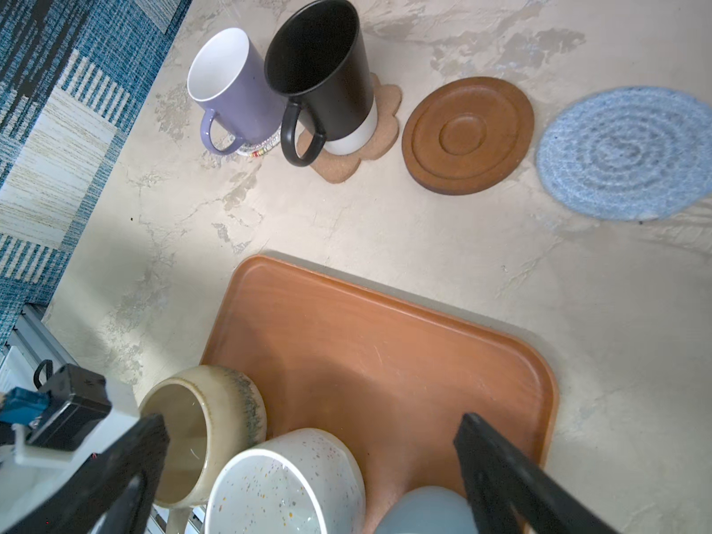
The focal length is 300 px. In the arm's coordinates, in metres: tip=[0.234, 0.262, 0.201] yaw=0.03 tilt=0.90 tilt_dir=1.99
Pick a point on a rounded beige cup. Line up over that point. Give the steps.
Rounded beige cup: at (208, 401)
Spot straight below the gripper: (403, 398)
Gap right in the image ≈ -0.134 m
Gap up in the image ≈ 0.001 m
Image right, in the arm's axes = (cos(yaw), sin(yaw)) = (cos(0.03), sin(0.03)) = (1.000, 0.030)
Image up, in the arm's axes = (-sin(yaw), cos(yaw)) = (-0.030, 1.000)
Move = gap right * image right + gap up * image up = -0.134 * (1.000, 0.030) + 0.001 * (-0.030, 1.000) = (-0.134, -0.003) m
New position = tip + move = (0.234, 0.262) + (-0.134, -0.003) = (0.100, 0.259) m
Distance to move = sqrt((-0.134)^2 + (-0.003)^2) = 0.134 m
Lined up already (within 0.02 m)? 0.134 >= 0.02, so no
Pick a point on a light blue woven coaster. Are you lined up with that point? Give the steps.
Light blue woven coaster: at (635, 152)
Spot straight below the gripper: (403, 398)
Gap right in the image ≈ 0.186 m
Gap up in the image ≈ 0.160 m
Image right, in the arm's axes = (cos(yaw), sin(yaw)) = (cos(0.03), sin(0.03)) = (1.000, 0.030)
Image up, in the arm's axes = (-sin(yaw), cos(yaw)) = (-0.030, 1.000)
Move = gap right * image right + gap up * image up = 0.186 * (1.000, 0.030) + 0.160 * (-0.030, 1.000) = (0.181, 0.166) m
New position = tip + move = (0.234, 0.262) + (0.181, 0.166) = (0.415, 0.428) m
Distance to move = sqrt(0.181^2 + 0.166^2) = 0.246 m
Lined up (within 0.02 m)? 0.246 >= 0.02, so no
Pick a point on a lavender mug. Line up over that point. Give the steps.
Lavender mug: at (252, 103)
Spot straight below the gripper: (403, 398)
Gap right in the image ≈ -0.123 m
Gap up in the image ≈ 0.290 m
Image right, in the arm's axes = (cos(yaw), sin(yaw)) = (cos(0.03), sin(0.03)) = (1.000, 0.030)
Image up, in the arm's axes = (-sin(yaw), cos(yaw)) = (-0.030, 1.000)
Move = gap right * image right + gap up * image up = -0.123 * (1.000, 0.030) + 0.290 * (-0.030, 1.000) = (-0.132, 0.286) m
New position = tip + move = (0.234, 0.262) + (-0.132, 0.286) = (0.102, 0.548) m
Distance to move = sqrt((-0.132)^2 + 0.286^2) = 0.315 m
Lined up already (within 0.02 m)? 0.315 >= 0.02, so no
